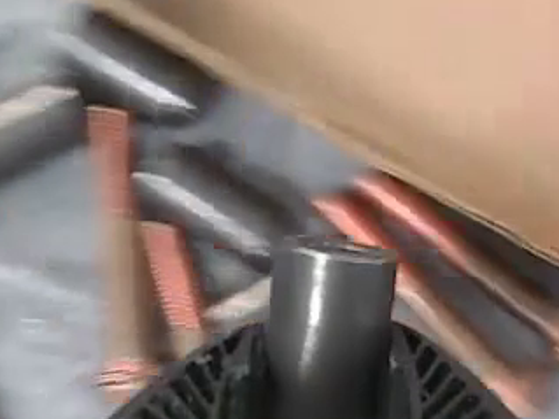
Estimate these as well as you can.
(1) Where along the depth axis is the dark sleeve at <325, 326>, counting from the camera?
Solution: The dark sleeve at <325, 326> has a depth from the camera of 0.111 meters.
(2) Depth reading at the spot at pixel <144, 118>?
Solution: The depth at the spot at pixel <144, 118> is 0.211 meters.
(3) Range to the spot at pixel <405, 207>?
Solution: In this image, the depth of the spot at pixel <405, 207> is roughly 0.196 meters.
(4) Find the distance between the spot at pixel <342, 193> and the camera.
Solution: Relative to the camera, the spot at pixel <342, 193> sits at a depth of 0.201 meters.
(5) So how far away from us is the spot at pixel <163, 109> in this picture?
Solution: The depth of the spot at pixel <163, 109> is 0.204 meters.
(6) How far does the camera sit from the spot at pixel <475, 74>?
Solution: The spot at pixel <475, 74> appears at a camera distance of 0.205 meters.
